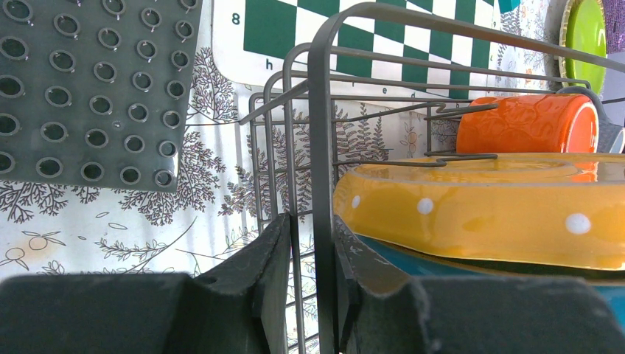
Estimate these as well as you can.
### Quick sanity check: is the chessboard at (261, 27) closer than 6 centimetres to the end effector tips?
nope

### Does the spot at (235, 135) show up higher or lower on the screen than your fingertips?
In the shot, the spot at (235, 135) appears higher than the fingertips.

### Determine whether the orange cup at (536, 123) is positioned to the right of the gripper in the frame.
yep

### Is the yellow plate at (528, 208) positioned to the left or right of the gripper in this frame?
In this image, the yellow plate at (528, 208) sits on the gripper's right.

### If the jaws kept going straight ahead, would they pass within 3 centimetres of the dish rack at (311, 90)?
nope

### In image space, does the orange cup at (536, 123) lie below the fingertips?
Nope.

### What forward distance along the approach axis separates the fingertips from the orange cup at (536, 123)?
Along where the gripper points, the separation between its tips and the orange cup at (536, 123) is 11.4 centimetres.

